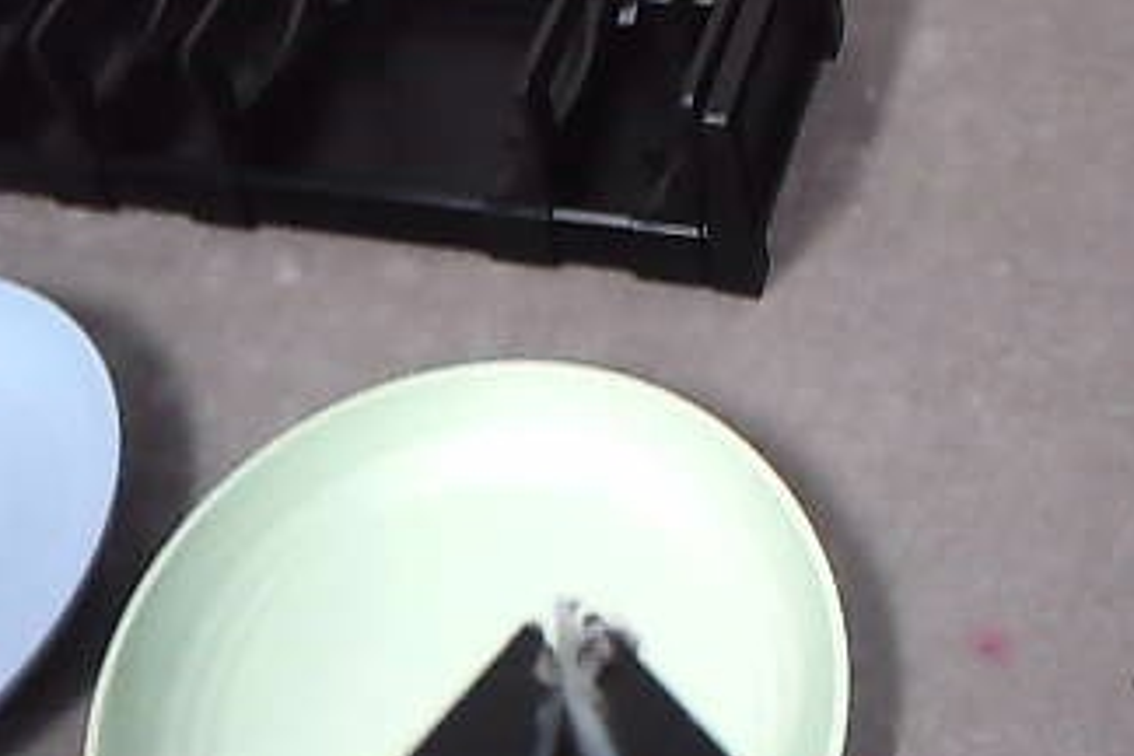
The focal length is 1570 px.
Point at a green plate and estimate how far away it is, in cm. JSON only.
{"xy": [355, 572], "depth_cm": 45.9}
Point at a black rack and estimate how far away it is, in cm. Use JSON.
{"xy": [596, 117], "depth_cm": 53.4}
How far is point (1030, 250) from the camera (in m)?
0.476
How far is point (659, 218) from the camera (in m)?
0.485
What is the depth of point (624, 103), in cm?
53.7
